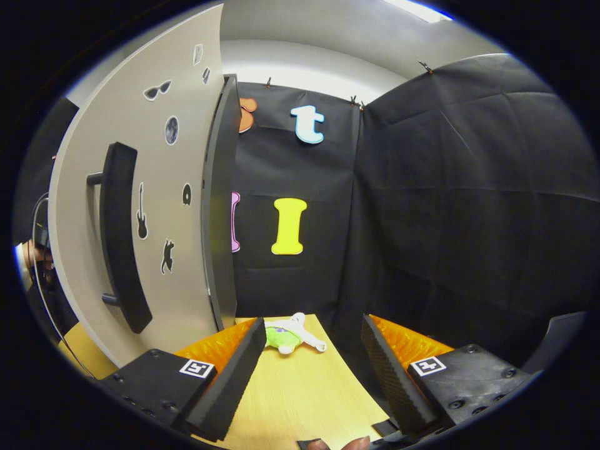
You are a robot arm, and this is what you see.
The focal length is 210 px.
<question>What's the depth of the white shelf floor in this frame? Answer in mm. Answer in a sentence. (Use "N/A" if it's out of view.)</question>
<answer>N/A</answer>
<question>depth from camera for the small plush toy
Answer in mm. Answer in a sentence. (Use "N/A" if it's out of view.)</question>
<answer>From the viewpoint of this photo, the small plush toy is 540 mm away.</answer>
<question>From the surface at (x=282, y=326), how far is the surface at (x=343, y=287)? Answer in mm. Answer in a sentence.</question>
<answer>Between the surface at (x=282, y=326) and the surface at (x=343, y=287), the distance is 487 mm.</answer>
